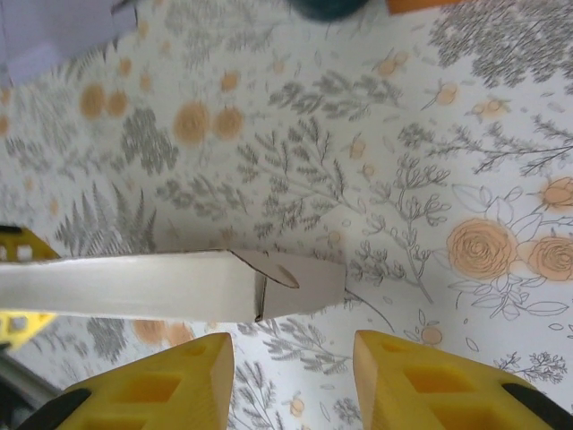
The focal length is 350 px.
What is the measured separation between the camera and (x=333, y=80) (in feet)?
0.889

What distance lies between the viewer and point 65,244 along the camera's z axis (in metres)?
0.393

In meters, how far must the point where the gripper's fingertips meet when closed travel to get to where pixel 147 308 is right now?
0.086

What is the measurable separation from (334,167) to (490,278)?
0.423 ft

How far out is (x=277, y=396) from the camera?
0.276 metres

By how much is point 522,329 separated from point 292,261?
15.1cm

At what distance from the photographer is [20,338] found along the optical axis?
0.700 feet

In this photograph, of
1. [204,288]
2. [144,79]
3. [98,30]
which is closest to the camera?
[204,288]

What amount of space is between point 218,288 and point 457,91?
0.204m

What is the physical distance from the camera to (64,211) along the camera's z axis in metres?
0.397

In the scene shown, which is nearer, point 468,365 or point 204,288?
point 468,365

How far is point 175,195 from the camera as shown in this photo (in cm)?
33.0

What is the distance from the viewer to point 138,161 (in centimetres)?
35.3

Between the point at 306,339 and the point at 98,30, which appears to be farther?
the point at 98,30

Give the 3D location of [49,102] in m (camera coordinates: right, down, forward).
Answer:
(-0.291, -0.136, 0.420)

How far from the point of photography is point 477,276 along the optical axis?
22.3 centimetres

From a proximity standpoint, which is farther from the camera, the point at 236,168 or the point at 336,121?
the point at 236,168

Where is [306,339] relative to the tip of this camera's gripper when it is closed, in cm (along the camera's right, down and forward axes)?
(1.2, 6.1, 17.5)

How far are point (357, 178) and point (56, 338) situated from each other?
37.9 cm

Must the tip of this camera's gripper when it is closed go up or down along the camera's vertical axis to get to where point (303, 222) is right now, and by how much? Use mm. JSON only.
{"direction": "up", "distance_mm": 29}

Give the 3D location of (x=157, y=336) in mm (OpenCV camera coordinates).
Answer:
(-126, 116, 330)

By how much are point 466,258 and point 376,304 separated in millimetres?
67

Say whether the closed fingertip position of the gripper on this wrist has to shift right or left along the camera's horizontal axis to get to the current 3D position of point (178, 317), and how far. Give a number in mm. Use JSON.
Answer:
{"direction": "left", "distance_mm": 48}

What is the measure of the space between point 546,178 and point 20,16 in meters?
0.601

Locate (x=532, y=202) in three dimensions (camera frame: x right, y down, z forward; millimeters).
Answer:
(150, -7, 213)

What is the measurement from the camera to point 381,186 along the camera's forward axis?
0.251 metres

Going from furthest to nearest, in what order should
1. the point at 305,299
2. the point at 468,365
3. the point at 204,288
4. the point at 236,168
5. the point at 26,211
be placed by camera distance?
the point at 26,211
the point at 236,168
the point at 305,299
the point at 204,288
the point at 468,365
